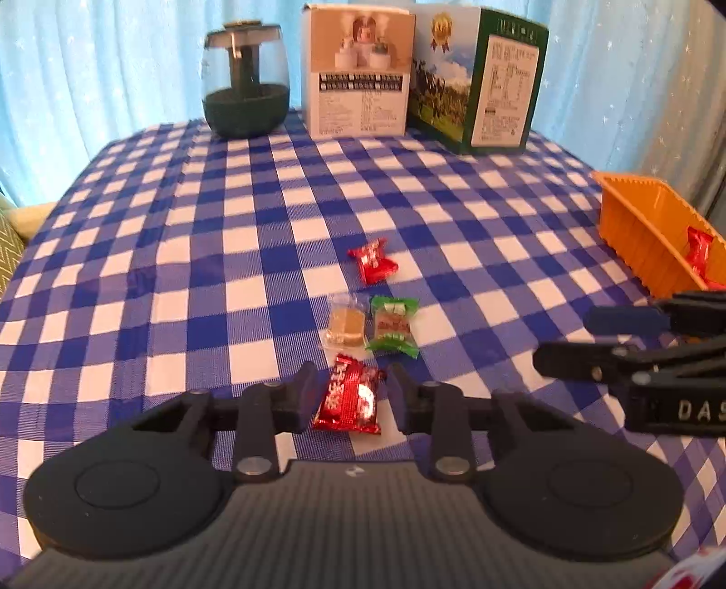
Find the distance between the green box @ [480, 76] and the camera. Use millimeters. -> 321 mm.
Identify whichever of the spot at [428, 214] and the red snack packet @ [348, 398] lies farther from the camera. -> The spot at [428, 214].
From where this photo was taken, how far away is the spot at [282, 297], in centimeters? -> 22.1 cm.
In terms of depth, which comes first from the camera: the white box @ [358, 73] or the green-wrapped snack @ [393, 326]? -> The green-wrapped snack.
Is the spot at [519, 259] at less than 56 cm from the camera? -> Yep.
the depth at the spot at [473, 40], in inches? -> 11.4 in.
